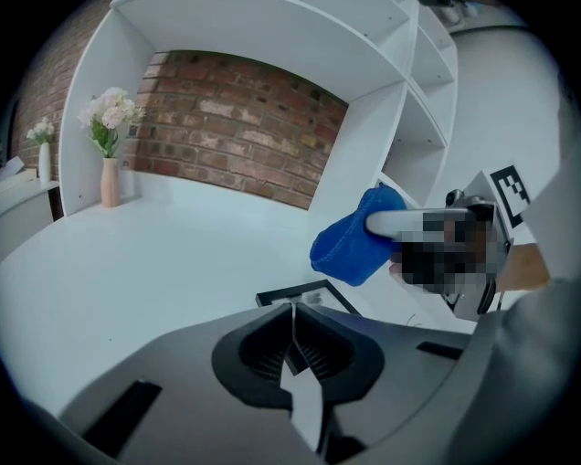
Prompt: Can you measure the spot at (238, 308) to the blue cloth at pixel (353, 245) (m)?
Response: 0.166 meters

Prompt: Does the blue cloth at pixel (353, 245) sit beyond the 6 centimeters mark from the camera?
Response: Yes

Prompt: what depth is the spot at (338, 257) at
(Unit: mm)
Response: 136 millimeters

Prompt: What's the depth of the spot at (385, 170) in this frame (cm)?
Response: 48.8 centimeters

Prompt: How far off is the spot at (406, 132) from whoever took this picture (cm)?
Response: 33.0 centimeters

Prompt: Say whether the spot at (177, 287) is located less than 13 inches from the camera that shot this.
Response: Yes

